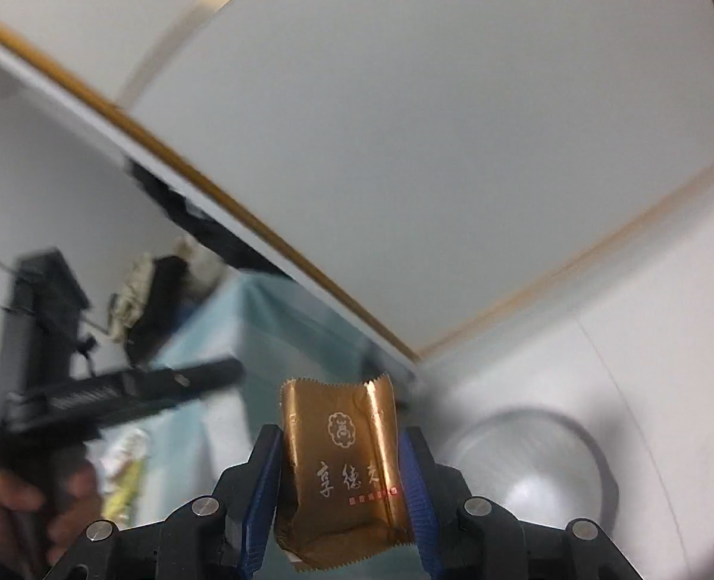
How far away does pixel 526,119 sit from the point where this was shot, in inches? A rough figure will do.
about 14 in

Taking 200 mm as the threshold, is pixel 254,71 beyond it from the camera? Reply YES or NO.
YES

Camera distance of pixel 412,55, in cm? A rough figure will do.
about 29 cm

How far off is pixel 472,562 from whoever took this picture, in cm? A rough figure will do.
about 6 cm

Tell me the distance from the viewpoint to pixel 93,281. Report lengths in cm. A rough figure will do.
about 156 cm

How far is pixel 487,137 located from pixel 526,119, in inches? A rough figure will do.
about 2 in

